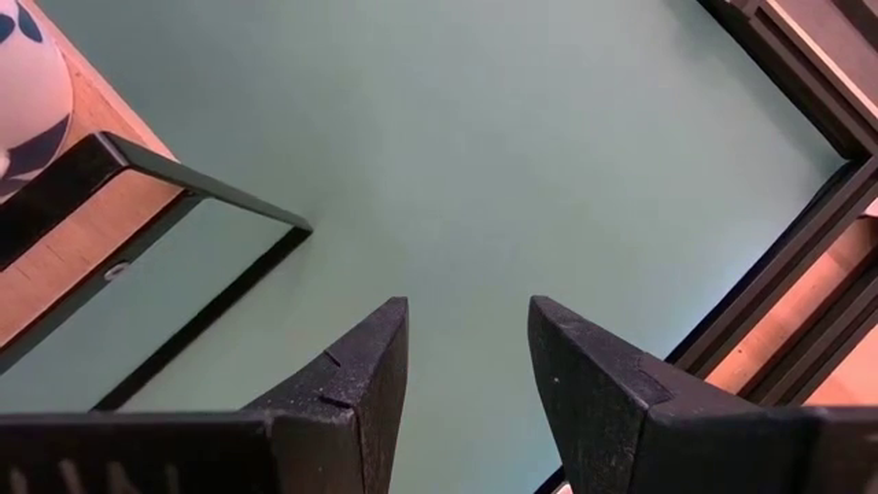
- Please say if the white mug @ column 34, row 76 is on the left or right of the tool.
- The answer is left.
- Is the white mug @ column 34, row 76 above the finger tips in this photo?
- Yes.
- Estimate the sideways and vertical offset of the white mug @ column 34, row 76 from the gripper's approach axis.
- Move the gripper 4.6 inches left and 2.3 inches up.
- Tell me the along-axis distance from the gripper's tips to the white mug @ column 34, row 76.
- Around 1.1 inches forward.
